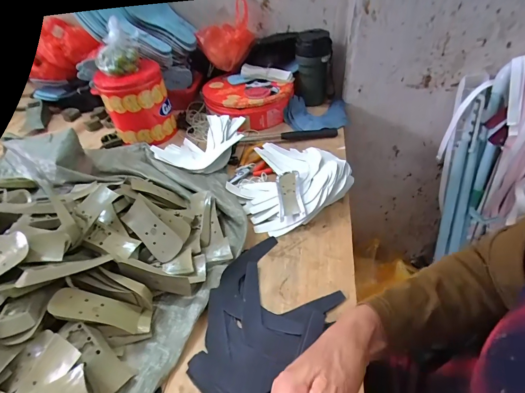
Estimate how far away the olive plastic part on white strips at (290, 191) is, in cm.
55.6
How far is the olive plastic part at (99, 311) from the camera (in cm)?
40.0
